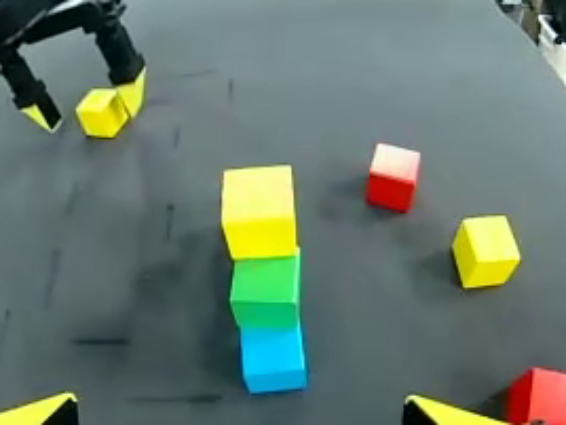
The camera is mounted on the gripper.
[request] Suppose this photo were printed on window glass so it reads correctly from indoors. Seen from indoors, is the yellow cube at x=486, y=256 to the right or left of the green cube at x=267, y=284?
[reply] right
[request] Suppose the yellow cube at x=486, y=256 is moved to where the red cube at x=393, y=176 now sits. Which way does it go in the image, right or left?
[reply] left
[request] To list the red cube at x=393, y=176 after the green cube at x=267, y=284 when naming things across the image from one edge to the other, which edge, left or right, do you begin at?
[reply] left
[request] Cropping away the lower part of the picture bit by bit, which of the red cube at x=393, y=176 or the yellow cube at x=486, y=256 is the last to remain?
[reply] the red cube
